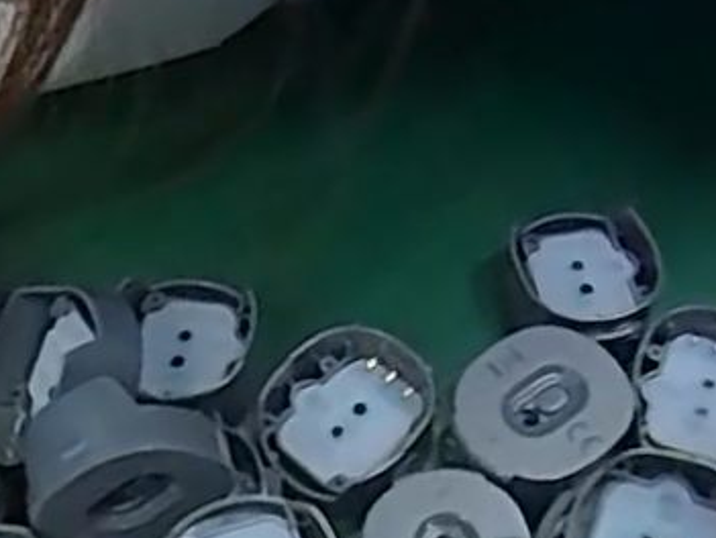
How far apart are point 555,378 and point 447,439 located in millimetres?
21

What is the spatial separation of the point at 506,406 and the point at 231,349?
1.87 inches

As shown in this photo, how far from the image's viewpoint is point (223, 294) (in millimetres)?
205

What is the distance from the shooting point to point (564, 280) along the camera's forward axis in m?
0.208

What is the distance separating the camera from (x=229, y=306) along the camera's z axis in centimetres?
20.4

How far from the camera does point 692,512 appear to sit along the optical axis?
0.546 ft

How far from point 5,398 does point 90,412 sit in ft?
0.104

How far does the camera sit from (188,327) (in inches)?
7.99

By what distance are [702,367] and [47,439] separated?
0.104 meters

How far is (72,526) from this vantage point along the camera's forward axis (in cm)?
16.9

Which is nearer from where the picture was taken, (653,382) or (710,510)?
(710,510)

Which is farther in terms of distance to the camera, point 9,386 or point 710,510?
point 9,386

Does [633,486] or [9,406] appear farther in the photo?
[9,406]

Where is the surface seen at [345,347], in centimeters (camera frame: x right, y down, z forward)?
(-0.2, 1.3, 19.7)

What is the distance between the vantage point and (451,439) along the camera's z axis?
18.2 cm

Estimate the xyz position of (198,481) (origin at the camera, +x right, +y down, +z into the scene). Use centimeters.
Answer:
(-2.2, 2.9, 16.5)

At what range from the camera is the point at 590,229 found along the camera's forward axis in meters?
0.212

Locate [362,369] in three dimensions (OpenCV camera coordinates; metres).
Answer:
(0.001, 0.017, 0.197)

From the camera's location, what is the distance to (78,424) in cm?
16.9

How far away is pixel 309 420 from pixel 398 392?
0.015m
